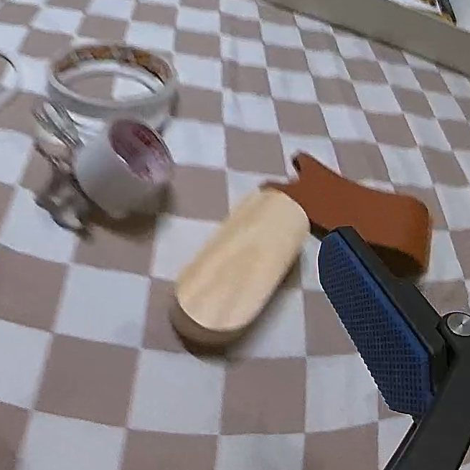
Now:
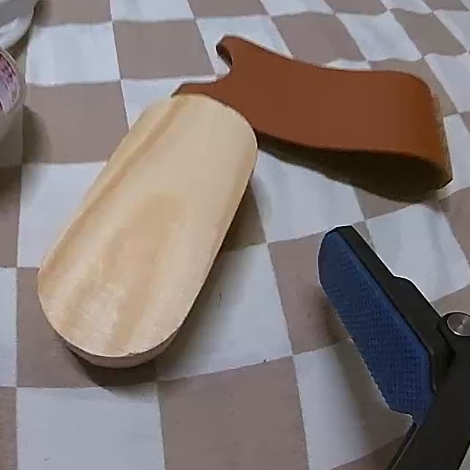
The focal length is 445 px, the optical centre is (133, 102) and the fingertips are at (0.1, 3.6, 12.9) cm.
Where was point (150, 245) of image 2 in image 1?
[242, 272]
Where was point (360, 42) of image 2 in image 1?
[390, 168]
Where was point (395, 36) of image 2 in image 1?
[417, 167]
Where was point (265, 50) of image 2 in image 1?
[323, 166]
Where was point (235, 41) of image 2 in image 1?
[304, 156]
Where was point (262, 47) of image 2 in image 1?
[322, 163]
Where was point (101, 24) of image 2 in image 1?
[216, 124]
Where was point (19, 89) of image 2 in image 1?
[167, 165]
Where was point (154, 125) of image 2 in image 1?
[250, 206]
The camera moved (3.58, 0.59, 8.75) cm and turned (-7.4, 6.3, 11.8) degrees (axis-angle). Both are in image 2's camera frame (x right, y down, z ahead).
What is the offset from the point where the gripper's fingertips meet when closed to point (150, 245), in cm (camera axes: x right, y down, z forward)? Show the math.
Match in image 1: (242, 272)
Lens distortion: too large to triangulate
Depth: about 11.0 cm
Right of the camera: about 0.4 cm
Down from the camera: about 3.7 cm
Offset = (right, down, depth) - fingertips = (0.4, 3.7, 11.0) - (0.1, 3.6, 12.9) = (0.3, 0.1, -1.9) cm
Is that point where the fingertips would close? yes
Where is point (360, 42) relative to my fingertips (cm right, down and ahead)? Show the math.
Match in image 1: (390, 168)
Lens distortion: too large to triangulate
Depth: about 20.2 cm
Right of the camera: about 11.4 cm
Down from the camera: about -3.0 cm
Offset = (right, down, depth) - fingertips = (11.4, -3.0, 20.2) - (0.1, 3.6, 12.9) = (11.3, -6.6, 7.3) cm
Is that point where the fingertips would close? no
